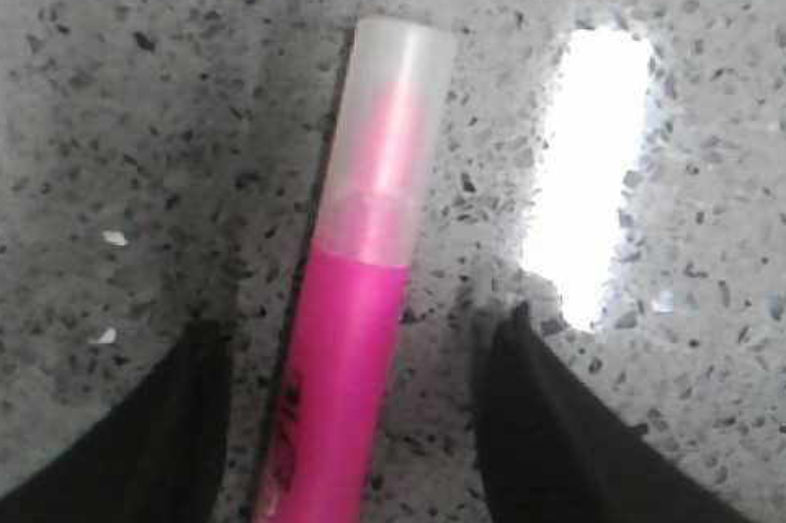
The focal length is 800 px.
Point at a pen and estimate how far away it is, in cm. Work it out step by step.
Location: (357, 348)
Opposite edges: (299, 294), (399, 315)
Size in the image = sqrt((399 - 299)^2 + (315 - 294)^2) = 102 px
Real size ≈ 1.5 cm
Distance from the camera = focal length * real size / size in the image = 800 * 1.5 / 102 = 11.8 cm
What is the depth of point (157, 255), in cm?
13.2
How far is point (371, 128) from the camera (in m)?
0.119
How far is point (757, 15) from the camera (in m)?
0.127
